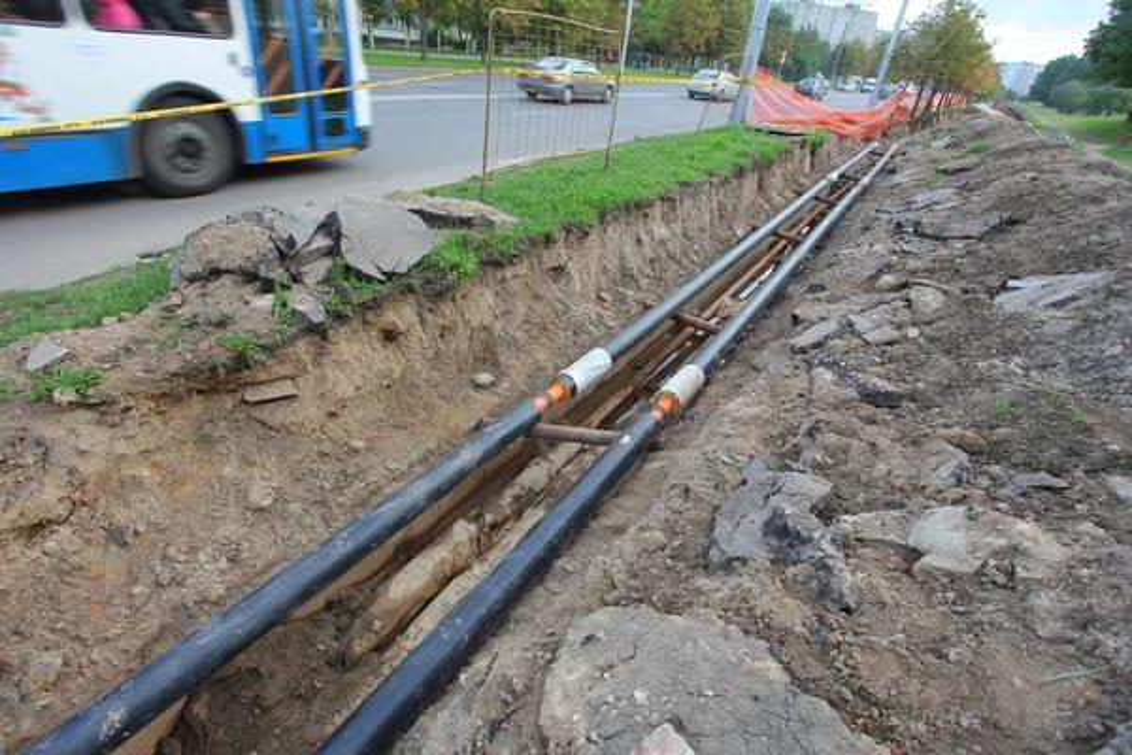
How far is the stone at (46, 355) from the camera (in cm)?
351.2
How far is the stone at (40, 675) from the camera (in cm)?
285.9
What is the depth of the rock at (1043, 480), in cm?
335.0
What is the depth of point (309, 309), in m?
4.21
